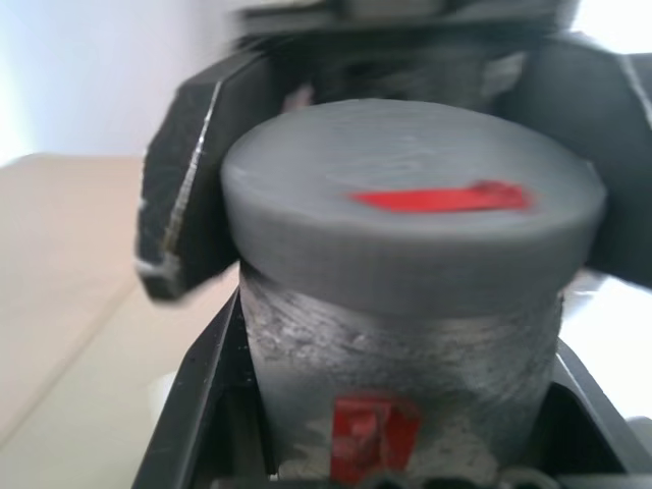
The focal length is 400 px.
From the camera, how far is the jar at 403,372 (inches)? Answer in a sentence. The depth of the jar at 403,372 is 2.1 inches.
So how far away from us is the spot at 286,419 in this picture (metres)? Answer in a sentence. The distance between the lens and the spot at 286,419 is 0.061 metres.
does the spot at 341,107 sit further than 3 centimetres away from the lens yes
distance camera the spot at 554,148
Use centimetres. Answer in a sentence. The camera is separated from the spot at 554,148 by 6.1 centimetres.
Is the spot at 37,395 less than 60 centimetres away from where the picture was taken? yes
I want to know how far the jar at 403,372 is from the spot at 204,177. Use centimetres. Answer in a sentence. As the crow flies, the jar at 403,372 to the spot at 204,177 is 3.8 centimetres.
